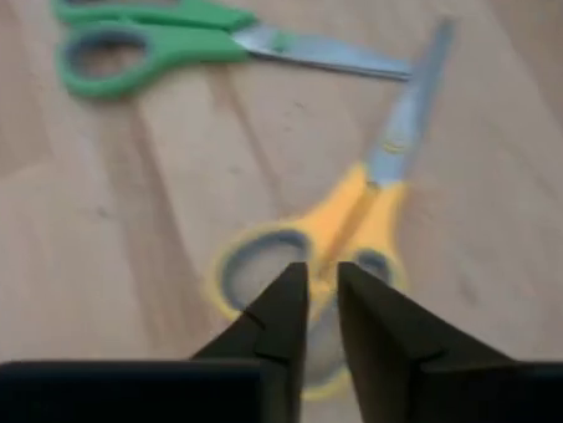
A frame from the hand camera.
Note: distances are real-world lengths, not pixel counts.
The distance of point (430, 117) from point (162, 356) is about 16.1cm.
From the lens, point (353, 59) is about 19.6cm away.
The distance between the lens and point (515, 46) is 20.3cm.
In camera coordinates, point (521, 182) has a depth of 18.5cm.
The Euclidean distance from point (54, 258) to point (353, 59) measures 16.5cm.
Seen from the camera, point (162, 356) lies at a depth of 16.2cm.
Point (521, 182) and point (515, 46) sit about 7.3cm from each other.
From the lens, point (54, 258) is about 17.1cm away.
